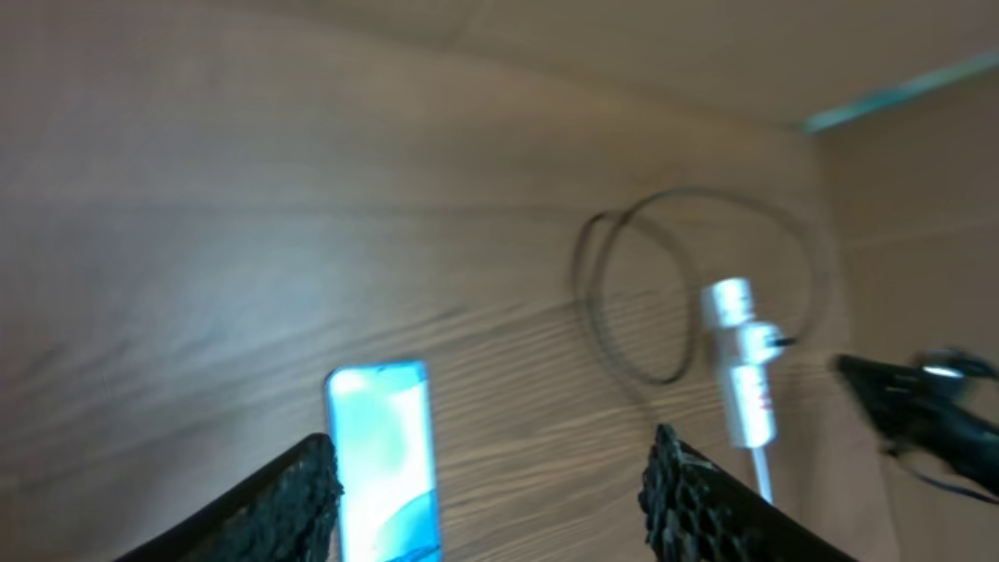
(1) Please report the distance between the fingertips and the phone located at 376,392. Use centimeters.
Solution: 30.5cm
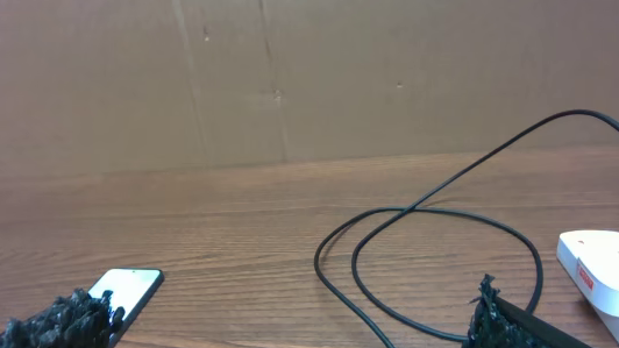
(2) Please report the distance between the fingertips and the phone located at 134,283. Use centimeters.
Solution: 36.4cm
